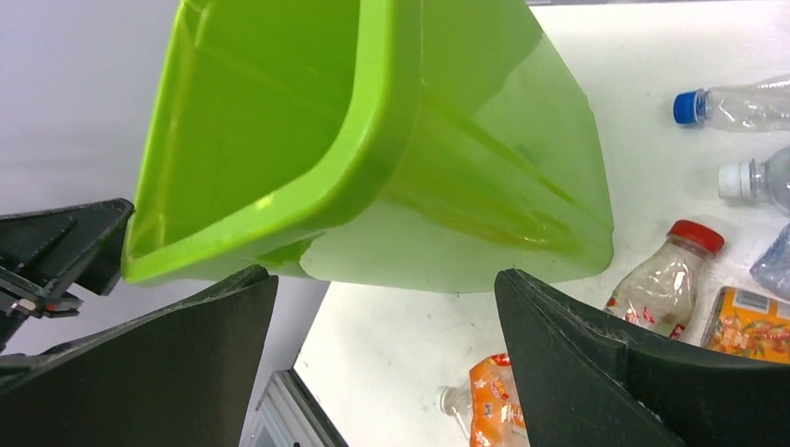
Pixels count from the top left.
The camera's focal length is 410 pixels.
how far ahead along the gripper direction is the orange label at (x=747, y=332)
Roughly is fine.
42 millimeters
Given the gripper's current pointing direction, how far ahead of the fingertips is the tall lime-green plastic bin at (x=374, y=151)? Roughly is fine.
20 millimeters
Is the orange label at (x=747, y=332) left or right of the robot hand?
Right
Left/right offset of the tall lime-green plastic bin with respect to the end effector? Roughly is fine.
3 millimeters to the left
